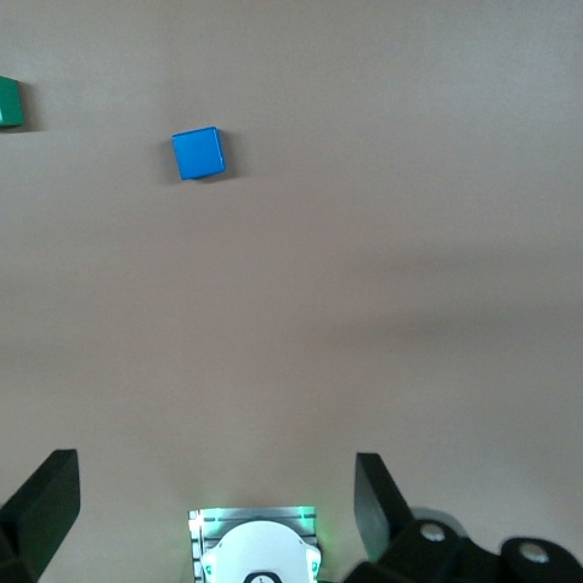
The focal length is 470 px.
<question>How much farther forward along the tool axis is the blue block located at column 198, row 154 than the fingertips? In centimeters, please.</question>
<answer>38.2cm</answer>
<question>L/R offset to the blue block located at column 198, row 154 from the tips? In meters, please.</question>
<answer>0.046m left</answer>
